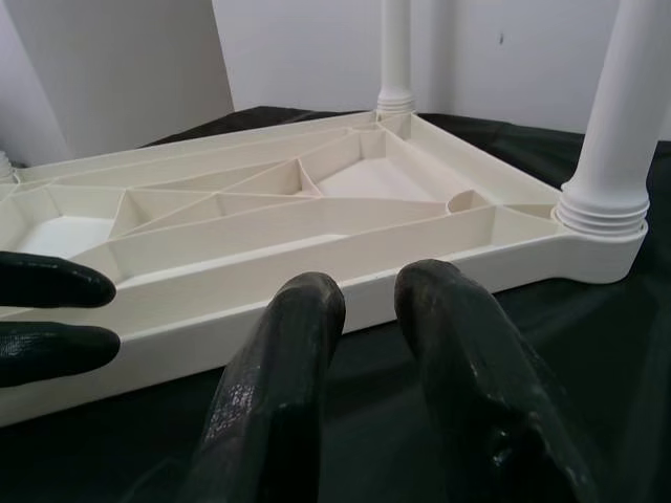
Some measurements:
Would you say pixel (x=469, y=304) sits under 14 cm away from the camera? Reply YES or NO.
YES

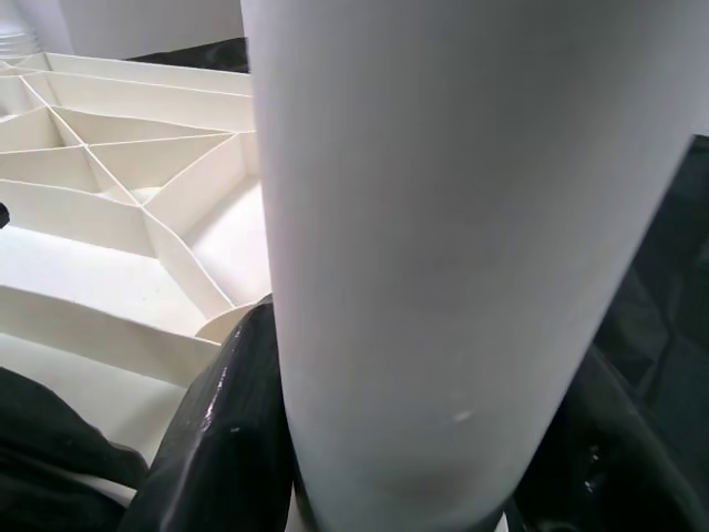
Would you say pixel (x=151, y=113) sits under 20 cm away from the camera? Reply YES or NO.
NO

